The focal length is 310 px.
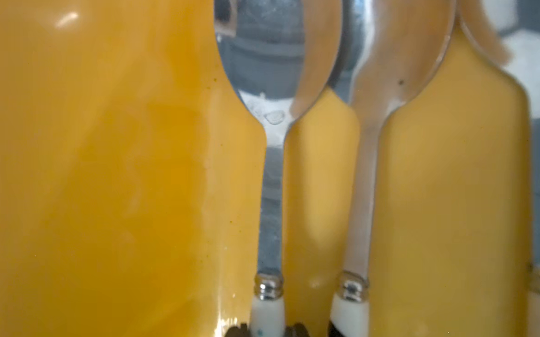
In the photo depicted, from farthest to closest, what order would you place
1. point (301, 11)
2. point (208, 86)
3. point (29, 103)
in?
1. point (208, 86)
2. point (301, 11)
3. point (29, 103)

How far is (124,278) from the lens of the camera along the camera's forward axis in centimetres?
8.3

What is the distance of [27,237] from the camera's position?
6.2 cm

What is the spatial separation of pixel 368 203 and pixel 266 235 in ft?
0.10

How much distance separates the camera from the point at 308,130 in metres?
0.09

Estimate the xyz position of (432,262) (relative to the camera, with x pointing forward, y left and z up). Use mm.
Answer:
(86, -45, -24)

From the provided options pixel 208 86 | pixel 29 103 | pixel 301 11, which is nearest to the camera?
pixel 29 103

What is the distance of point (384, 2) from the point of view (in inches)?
2.99

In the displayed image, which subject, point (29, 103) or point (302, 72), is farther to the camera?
point (302, 72)

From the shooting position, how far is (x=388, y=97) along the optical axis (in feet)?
0.27

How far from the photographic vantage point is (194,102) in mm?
97

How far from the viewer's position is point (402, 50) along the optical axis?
0.254 ft

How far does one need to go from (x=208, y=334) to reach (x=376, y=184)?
7.6cm

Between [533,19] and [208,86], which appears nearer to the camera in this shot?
[533,19]

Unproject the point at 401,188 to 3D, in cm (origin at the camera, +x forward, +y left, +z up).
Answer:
(8.7, -3.7, -0.5)

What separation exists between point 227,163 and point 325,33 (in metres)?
0.05

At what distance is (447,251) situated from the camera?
8.4 centimetres

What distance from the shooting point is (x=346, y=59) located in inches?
3.20

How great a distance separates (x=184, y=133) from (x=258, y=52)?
3.2 cm

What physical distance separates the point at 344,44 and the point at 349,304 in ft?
0.21

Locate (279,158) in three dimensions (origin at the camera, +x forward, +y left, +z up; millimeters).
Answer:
(89, -3, 3)

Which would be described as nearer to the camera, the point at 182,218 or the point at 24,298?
the point at 24,298
